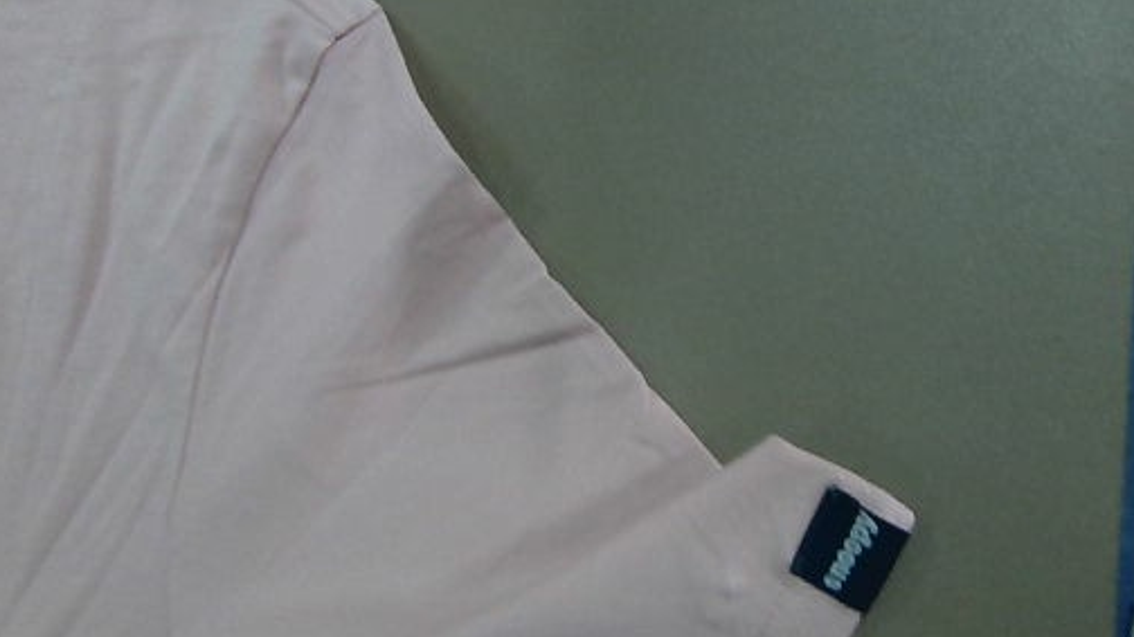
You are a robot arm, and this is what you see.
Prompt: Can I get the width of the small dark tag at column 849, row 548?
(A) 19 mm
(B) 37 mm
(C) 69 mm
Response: (A)

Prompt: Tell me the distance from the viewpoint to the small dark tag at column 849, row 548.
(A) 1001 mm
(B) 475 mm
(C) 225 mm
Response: (C)

